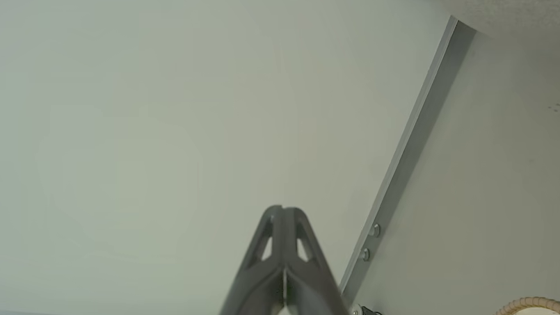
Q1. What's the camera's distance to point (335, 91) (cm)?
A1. About 68.9 centimeters.

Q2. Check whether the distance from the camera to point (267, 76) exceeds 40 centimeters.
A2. Yes

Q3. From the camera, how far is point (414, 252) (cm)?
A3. About 75.7 centimeters from the camera.

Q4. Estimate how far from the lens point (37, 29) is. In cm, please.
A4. Point (37, 29) sits about 58.4 centimeters away.

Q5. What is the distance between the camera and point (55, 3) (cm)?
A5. Roughly 57.2 centimeters from the viewpoint.

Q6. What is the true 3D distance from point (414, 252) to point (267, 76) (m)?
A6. Roughly 0.502 meters in a straight line.

